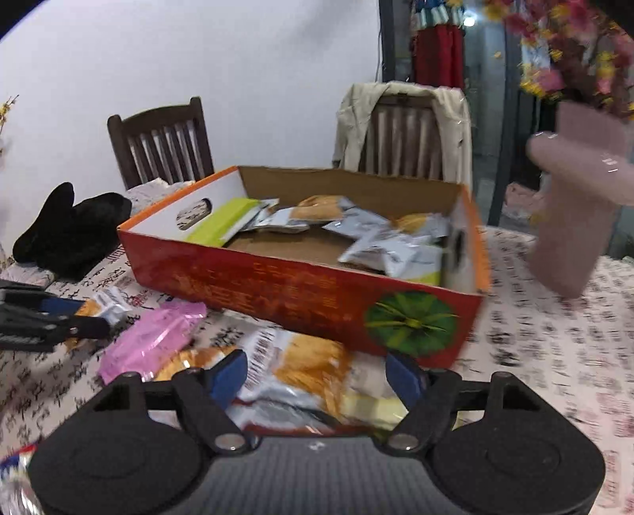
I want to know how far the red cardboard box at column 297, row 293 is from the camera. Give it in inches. 7.4
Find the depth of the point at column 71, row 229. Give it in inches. 13.0
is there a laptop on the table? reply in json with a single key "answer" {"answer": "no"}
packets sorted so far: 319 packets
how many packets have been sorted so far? 319 packets
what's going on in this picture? an open red box with snack-like packets inside sits on a table covered with a script-patterned cloth, with more packets in front of it, a black gripper in the foreground and wooden chairs behind.
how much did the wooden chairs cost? can't tell from a photo
